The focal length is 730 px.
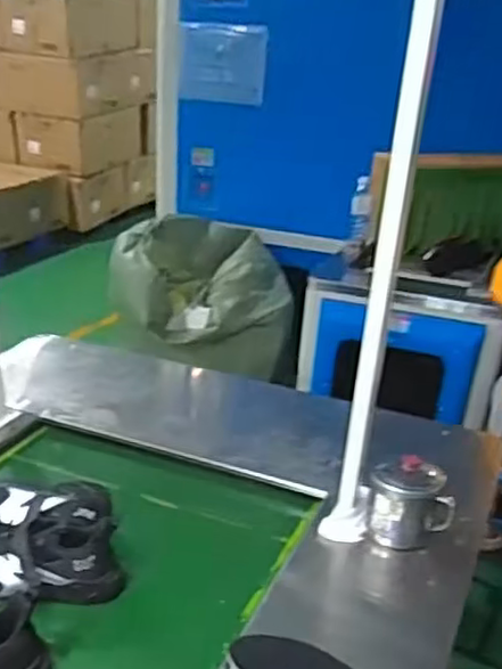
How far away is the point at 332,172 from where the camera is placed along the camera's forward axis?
2.465 meters

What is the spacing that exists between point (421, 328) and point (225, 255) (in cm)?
74.7

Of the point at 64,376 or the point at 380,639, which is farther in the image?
the point at 64,376

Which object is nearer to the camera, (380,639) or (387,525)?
(380,639)

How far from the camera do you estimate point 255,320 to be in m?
2.340

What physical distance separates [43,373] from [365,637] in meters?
0.797

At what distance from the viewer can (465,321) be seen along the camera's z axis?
2.036 metres

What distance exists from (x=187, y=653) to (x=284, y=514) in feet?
1.132

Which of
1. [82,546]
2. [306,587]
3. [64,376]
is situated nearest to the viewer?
[82,546]

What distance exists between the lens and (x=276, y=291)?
92.78 inches

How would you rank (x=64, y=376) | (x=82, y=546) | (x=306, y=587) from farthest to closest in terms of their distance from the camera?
(x=64, y=376) → (x=306, y=587) → (x=82, y=546)

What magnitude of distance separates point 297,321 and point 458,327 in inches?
20.62

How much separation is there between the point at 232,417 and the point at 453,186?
1.308m

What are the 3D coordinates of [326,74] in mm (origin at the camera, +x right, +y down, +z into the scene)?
(211, -734, 2409)

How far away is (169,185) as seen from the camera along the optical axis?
8.819 ft

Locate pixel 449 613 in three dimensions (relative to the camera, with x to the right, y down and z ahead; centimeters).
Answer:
(25.0, 35.3, 88.9)

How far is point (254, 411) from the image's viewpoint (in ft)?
4.307

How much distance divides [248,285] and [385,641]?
1514 millimetres

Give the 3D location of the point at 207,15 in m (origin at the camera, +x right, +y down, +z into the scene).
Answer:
(-0.147, -0.946, 2.521)

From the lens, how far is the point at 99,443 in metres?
1.308

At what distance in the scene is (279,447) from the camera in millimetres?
1249

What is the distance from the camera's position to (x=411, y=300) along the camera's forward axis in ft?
6.942
